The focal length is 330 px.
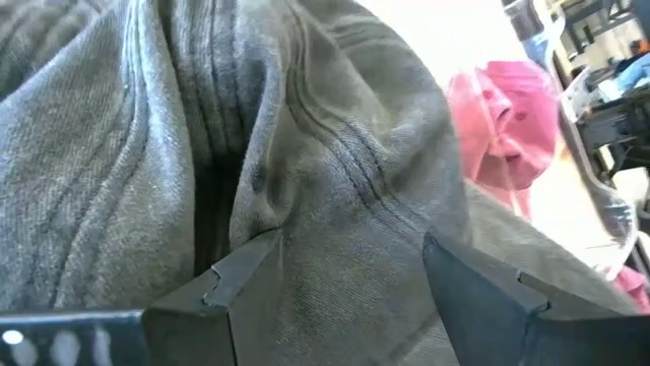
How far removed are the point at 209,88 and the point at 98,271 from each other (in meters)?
0.070

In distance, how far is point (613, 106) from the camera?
19.48 inches

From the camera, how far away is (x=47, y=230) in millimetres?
96

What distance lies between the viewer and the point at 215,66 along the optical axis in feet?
0.387

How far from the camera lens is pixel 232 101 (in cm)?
12.3

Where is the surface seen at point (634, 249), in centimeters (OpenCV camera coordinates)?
(53.0, 11.0, 56.3)

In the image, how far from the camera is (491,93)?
274 mm

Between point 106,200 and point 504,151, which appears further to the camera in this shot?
point 504,151

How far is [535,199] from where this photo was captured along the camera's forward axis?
43.6 cm

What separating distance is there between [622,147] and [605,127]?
0.309 feet

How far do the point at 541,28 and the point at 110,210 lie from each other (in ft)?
2.237

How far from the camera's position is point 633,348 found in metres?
0.043

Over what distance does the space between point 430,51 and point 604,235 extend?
1.514ft

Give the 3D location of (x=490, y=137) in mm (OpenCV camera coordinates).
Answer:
(134, -40, 269)

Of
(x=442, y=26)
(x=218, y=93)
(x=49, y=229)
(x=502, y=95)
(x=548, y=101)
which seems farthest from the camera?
(x=442, y=26)

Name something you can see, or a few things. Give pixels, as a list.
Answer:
- grey hat [306, 173]

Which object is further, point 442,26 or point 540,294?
point 442,26

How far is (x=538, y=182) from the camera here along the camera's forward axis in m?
0.453
